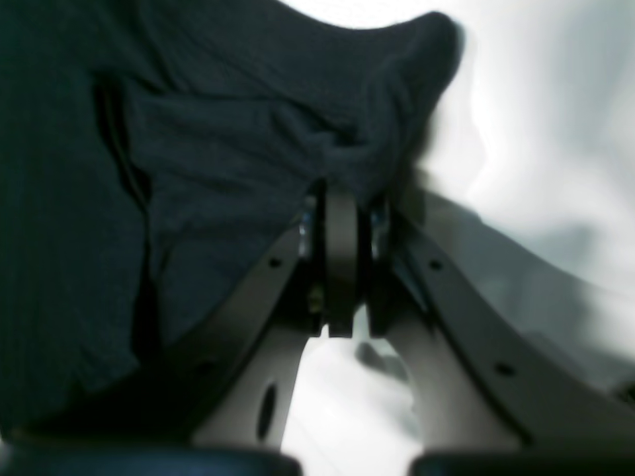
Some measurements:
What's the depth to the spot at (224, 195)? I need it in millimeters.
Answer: 167
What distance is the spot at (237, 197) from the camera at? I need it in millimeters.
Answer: 163
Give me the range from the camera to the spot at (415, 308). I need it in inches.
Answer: 3.0
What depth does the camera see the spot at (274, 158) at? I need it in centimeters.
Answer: 14.8
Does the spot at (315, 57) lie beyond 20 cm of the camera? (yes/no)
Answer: No
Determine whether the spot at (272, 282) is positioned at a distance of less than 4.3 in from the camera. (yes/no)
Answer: Yes
